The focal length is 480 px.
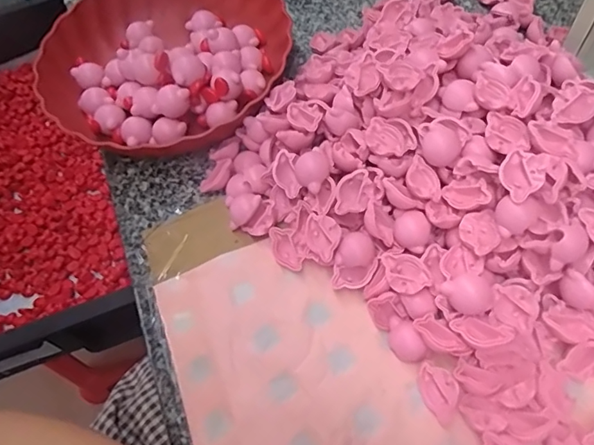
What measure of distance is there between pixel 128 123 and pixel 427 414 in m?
0.346

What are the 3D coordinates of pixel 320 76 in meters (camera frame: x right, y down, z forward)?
(0.022, -0.131, 0.425)

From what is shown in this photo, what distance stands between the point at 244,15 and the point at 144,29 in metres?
0.105

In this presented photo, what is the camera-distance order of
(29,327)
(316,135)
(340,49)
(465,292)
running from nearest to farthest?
(465,292), (316,135), (340,49), (29,327)

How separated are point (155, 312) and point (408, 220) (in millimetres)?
208

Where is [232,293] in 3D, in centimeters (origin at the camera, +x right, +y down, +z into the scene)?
(-4.9, 5.4, 38.1)

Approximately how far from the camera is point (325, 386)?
342 millimetres

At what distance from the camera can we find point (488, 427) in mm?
301

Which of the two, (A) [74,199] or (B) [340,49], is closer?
(B) [340,49]

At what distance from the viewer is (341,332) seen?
358 mm

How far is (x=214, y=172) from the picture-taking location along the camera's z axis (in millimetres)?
421

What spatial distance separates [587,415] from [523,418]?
44mm

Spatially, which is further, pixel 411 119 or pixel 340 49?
pixel 340 49

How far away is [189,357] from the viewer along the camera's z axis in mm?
366

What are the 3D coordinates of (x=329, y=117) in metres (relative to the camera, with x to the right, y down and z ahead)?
(0.027, -0.085, 0.387)

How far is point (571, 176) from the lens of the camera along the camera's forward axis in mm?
309

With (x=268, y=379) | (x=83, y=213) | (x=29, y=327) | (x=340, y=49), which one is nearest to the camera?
(x=268, y=379)

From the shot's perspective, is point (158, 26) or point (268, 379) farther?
point (158, 26)

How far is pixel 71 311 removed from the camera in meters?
0.529

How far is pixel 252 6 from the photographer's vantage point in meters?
0.500

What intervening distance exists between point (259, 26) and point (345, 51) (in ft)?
0.345

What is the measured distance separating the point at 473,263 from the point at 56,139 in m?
0.692

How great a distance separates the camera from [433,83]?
0.369m
